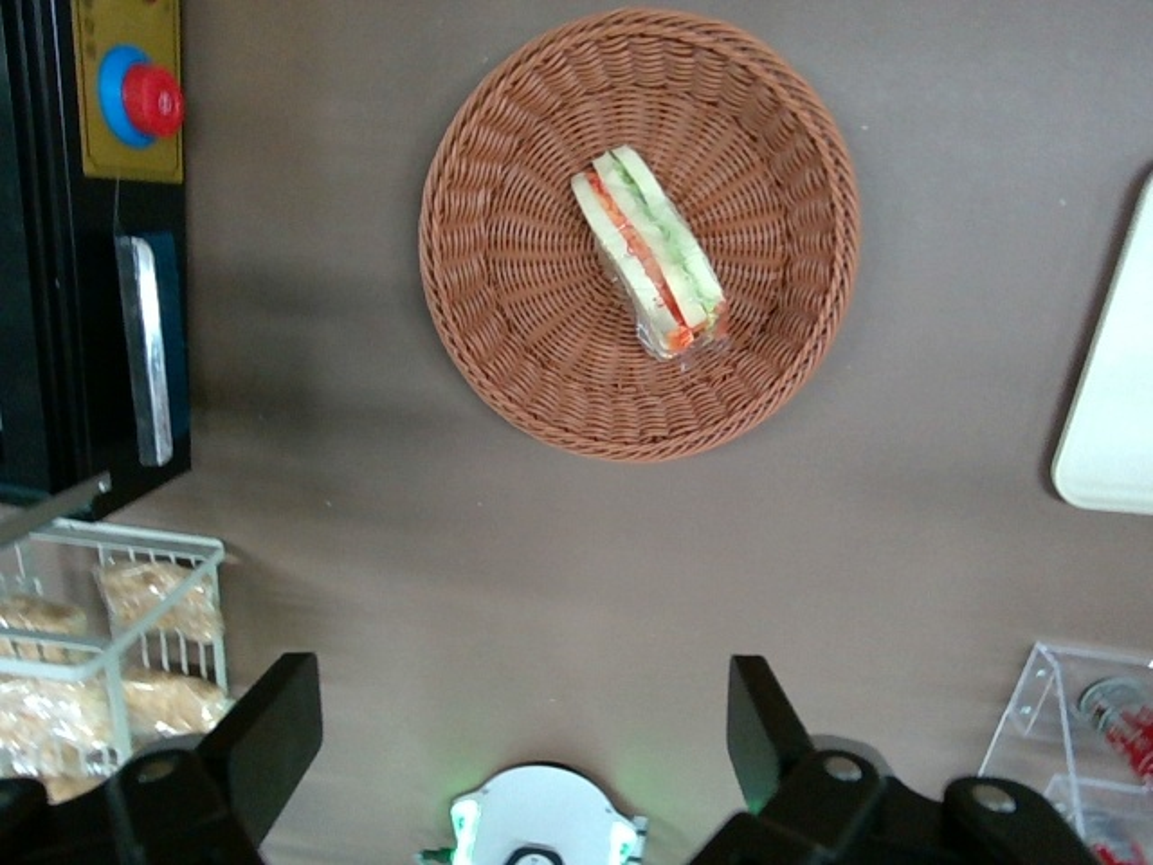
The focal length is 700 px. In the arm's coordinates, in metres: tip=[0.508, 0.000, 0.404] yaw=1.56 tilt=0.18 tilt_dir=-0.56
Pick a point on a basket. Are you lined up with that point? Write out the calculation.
Basket: at (743, 145)
Where the gripper would land: (612, 347)
Gap right in the image ~ 0.089 m
Gap up in the image ~ 0.141 m
Image right, in the arm's axes = (cos(yaw), sin(yaw)) = (cos(1.56), sin(1.56)) = (0.011, 1.000)
Image up, in the arm's axes = (-sin(yaw), cos(yaw)) = (-1.000, 0.011)
Move = gap right * image right + gap up * image up = 0.089 * (0.011, 1.000) + 0.141 * (-1.000, 0.011) = (-0.140, 0.091) m
New position = tip + move = (0.508, 0.000) + (-0.140, 0.091) = (0.368, 0.091) m
Distance to move = sqrt((-0.140)**2 + 0.091**2) = 0.167 m
Lined up (within 0.02 m)? 0.167 >= 0.02, so no
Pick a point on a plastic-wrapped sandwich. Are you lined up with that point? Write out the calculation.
Plastic-wrapped sandwich: at (651, 247)
Where the gripper would land: (612, 347)
Gap right in the image ~ 0.027 m
Gap up in the image ~ 0.077 m
Image right, in the arm's axes = (cos(yaw), sin(yaw)) = (cos(1.56), sin(1.56)) = (0.011, 1.000)
Image up, in the arm's axes = (-sin(yaw), cos(yaw)) = (-1.000, 0.011)
Move = gap right * image right + gap up * image up = 0.027 * (0.011, 1.000) + 0.077 * (-1.000, 0.011) = (-0.077, 0.028) m
New position = tip + move = (0.508, 0.000) + (-0.077, 0.028) = (0.431, 0.028) m
Distance to move = sqrt((-0.077)**2 + 0.028**2) = 0.082 m
Lined up (within 0.02 m)? 0.082 >= 0.02, so no
